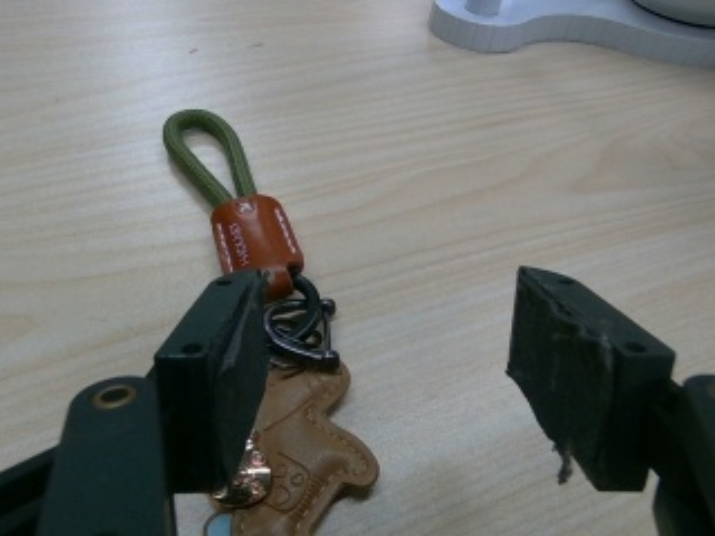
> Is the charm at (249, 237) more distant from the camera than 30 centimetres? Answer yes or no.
no
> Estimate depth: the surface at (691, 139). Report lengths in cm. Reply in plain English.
The range from the camera to the surface at (691, 139) is 23.8 centimetres.
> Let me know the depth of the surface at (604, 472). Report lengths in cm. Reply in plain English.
Looking through the camera, the surface at (604, 472) is about 7.3 centimetres away.
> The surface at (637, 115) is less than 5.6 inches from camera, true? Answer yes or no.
no
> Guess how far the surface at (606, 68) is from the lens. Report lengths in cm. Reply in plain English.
The estimated depth of the surface at (606, 68) from the camera is 27.9 centimetres.
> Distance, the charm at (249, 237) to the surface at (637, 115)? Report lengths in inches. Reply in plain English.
The Euclidean distance from the charm at (249, 237) to the surface at (637, 115) measures 8.4 inches.
